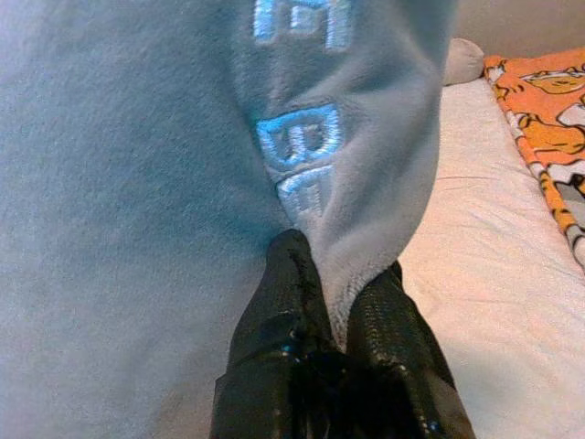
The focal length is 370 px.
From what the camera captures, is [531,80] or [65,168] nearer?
[65,168]

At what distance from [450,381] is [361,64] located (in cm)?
6.9

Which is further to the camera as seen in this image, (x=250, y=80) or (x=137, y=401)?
(x=137, y=401)

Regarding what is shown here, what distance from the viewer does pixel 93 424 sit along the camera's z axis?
0.112 meters

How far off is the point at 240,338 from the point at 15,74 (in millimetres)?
78

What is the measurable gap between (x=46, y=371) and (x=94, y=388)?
0.049 feet

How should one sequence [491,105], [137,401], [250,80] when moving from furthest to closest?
[491,105] > [137,401] > [250,80]

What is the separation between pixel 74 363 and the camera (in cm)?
10.7

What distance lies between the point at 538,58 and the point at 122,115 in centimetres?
123.4

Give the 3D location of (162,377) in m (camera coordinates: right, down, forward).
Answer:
(-0.038, 0.047, 0.107)

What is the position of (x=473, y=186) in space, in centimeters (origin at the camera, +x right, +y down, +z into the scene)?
(28.1, -4.3, 57.4)

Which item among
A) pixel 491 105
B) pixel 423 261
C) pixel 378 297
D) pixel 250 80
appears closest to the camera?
pixel 378 297

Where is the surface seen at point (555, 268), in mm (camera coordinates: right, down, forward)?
(287, 60, 402)

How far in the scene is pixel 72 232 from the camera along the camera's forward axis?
0.306 feet

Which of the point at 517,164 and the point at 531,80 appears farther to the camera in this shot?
the point at 531,80

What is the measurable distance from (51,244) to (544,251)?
1.592ft

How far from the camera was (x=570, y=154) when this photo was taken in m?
0.581

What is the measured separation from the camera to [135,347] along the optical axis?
0.344 feet

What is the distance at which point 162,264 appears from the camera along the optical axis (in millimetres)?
98

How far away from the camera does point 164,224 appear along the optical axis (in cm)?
9.5

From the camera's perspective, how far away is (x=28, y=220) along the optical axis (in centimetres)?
9.3

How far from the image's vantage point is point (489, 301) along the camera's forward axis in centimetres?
38.5

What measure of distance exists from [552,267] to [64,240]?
0.465 m
